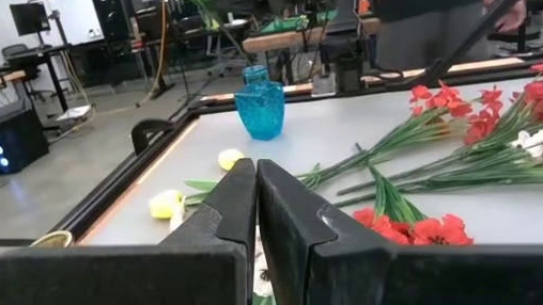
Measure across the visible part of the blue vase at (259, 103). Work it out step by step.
True span ≈ 8.3 cm
Edge pixels: (237, 107), (283, 99)
Apparent span = √((283 - 237)² + (107 - 99)²) = 47 px
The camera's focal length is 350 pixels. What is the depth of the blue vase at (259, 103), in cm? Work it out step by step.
Distance = focal length × true span / apparent span = 350 × 8.3 / 47 = 61.8 cm
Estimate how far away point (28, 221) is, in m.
2.305
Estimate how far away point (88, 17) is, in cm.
518.6
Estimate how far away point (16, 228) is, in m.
2.247
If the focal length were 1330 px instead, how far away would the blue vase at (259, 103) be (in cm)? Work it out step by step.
Distance = focal length × true span / apparent span = 1330 × 8.3 / 47 = 234.9 cm
